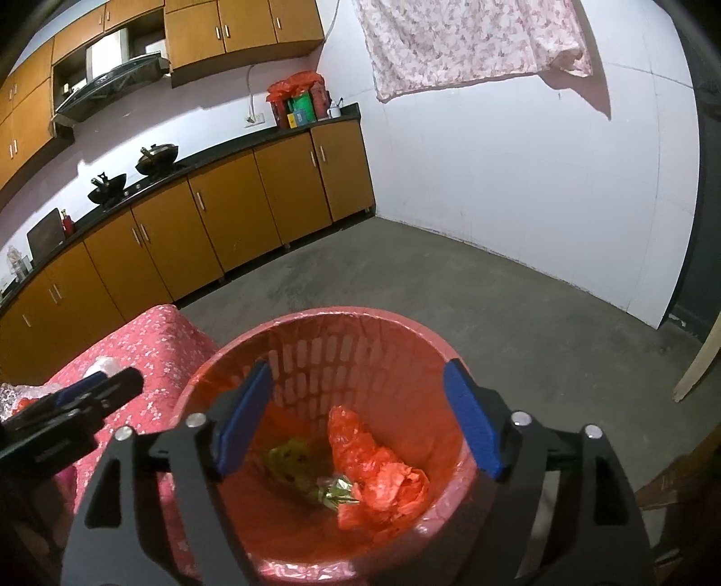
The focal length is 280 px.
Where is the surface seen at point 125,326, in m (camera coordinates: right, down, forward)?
(-0.452, 0.060, 0.389)

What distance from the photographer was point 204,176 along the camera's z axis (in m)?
1.250

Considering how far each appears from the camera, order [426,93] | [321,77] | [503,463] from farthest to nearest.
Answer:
[321,77], [426,93], [503,463]

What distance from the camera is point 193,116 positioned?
1.413 meters

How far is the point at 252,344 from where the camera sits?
294 millimetres

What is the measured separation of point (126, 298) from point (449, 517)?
71.16 inches

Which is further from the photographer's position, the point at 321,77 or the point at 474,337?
the point at 321,77

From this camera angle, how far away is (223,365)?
0.267 metres

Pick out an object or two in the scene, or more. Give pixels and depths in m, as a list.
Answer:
- slotted waste basket [316, 356]: 0.331 m

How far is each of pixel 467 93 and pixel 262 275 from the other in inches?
57.11

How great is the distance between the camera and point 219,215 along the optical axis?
138.9 centimetres

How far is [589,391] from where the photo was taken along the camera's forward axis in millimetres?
558

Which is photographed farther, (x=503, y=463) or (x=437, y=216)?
(x=437, y=216)

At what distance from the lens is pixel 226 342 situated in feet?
3.641

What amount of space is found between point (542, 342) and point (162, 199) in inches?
72.83

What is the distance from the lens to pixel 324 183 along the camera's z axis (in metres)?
1.658

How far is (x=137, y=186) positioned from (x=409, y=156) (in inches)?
64.54

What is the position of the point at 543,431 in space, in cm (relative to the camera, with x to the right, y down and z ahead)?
(5.9, 4.4, 6.6)
